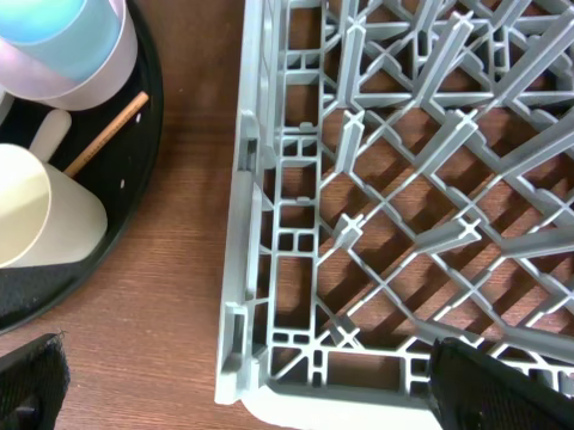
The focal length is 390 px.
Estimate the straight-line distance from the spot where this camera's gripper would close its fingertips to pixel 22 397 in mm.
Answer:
49

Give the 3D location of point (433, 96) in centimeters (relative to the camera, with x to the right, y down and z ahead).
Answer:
(9.8, -8.1, 27.2)

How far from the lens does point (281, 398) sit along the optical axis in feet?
0.774

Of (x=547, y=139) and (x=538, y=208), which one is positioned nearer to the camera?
(x=547, y=139)

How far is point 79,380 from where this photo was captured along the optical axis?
27.9 cm

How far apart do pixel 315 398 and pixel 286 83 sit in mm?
221

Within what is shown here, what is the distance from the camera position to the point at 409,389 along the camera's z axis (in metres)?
0.247

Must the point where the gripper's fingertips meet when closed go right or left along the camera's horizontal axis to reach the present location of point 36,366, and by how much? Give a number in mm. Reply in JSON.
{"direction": "left", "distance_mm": 43}

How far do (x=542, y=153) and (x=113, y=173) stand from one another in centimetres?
28.8

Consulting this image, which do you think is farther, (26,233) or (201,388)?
(201,388)

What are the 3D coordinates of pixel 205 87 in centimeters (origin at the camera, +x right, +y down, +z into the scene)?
(-6.8, -10.5, 31.4)

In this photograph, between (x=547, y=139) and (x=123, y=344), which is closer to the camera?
(x=547, y=139)

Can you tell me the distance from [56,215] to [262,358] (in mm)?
149

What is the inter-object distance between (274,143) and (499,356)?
19.3cm

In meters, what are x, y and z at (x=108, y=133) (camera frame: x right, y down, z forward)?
(-0.143, -0.066, 0.298)

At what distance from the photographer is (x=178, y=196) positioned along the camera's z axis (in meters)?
0.298

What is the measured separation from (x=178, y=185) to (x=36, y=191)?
0.100 m

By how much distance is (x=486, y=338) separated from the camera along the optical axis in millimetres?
264

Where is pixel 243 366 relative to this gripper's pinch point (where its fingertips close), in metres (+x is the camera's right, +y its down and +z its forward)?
(-0.012, 0.040, 0.095)

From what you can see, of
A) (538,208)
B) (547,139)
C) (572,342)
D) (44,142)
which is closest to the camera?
(572,342)

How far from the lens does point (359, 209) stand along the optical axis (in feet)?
0.936

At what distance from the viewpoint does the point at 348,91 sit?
0.892 ft

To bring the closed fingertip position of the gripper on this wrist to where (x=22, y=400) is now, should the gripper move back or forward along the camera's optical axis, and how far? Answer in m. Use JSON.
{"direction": "back", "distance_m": 0.022}

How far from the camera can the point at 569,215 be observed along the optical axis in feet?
0.825

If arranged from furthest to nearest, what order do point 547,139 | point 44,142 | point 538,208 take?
1. point 44,142
2. point 538,208
3. point 547,139

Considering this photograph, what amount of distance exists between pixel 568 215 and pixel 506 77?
0.095m

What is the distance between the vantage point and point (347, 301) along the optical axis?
27.5cm
